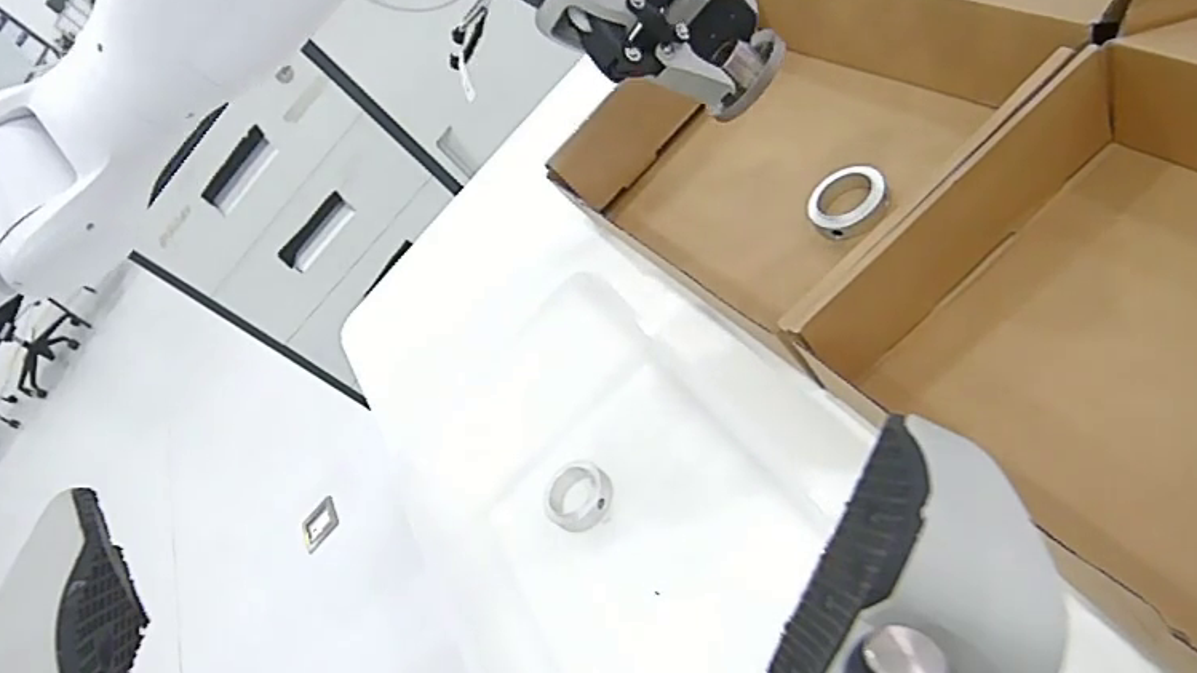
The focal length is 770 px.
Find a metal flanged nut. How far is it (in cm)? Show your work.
Pixel: (836, 226)
Edges: (811, 224), (881, 175)
Span in the image = √((881 - 811)² + (224 - 175)²) = 85 px
True span ≈ 5.6 cm
Depth = focal length · true span / span in the image = 770 · 5.6 / 85 = 50.7 cm
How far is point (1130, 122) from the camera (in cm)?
38.5
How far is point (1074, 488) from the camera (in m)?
0.345
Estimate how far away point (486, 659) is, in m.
0.548
